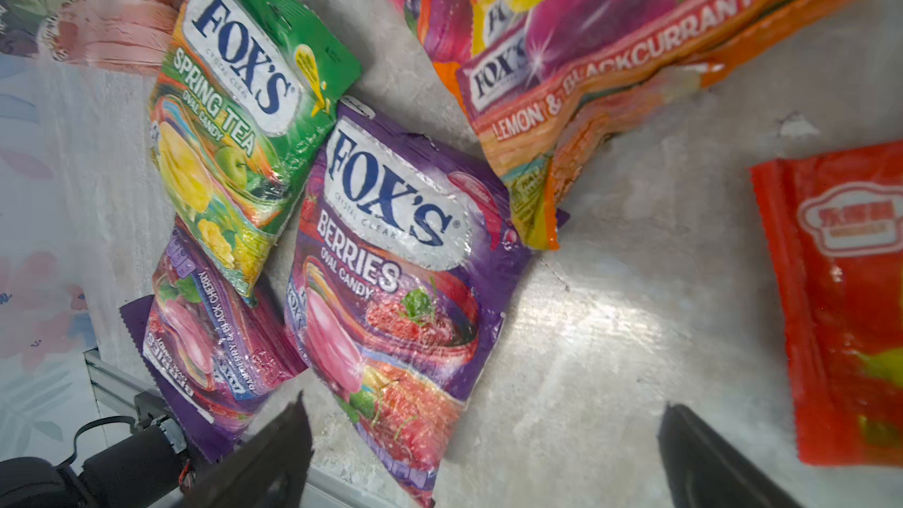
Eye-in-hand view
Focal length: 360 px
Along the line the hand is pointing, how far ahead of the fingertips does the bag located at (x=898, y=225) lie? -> It's 1.3 cm.
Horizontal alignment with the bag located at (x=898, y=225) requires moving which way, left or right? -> Right, as far as I can tell.
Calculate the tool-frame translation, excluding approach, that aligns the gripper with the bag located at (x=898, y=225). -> Go 9.8 cm to the right and 4.8 cm up.
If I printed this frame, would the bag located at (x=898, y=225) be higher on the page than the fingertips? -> Yes.
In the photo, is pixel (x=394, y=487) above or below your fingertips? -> In the photo, pixel (x=394, y=487) is below the fingertips.
